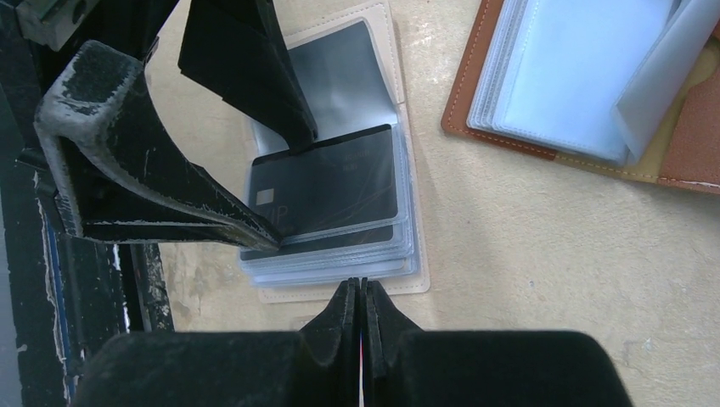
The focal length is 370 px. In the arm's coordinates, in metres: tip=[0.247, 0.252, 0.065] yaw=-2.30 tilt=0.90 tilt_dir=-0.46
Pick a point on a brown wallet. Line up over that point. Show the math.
Brown wallet: pixel (678, 163)
Spot straight below the gripper: (394, 285)
Gap right in the image ~ 0.127 m
Gap up in the image ~ 0.053 m
Image right, in the arm's axes = (cos(yaw), sin(yaw)) = (cos(-2.30), sin(-2.30)) = (-0.666, -0.746)
Image up, in the arm's axes = (-sin(yaw), cos(yaw)) = (0.746, -0.666)
Move = gap right * image right + gap up * image up = 0.127 * (-0.666, -0.746) + 0.053 * (0.746, -0.666) = (-0.045, -0.130) m
Goal = tip + move = (0.247, 0.252) + (-0.045, -0.130) = (0.202, 0.122) m
Distance to move = sqrt((-0.045)**2 + (-0.130)**2) = 0.138 m
Lined up to begin with (within 0.02 m)? 0.138 >= 0.02, so no
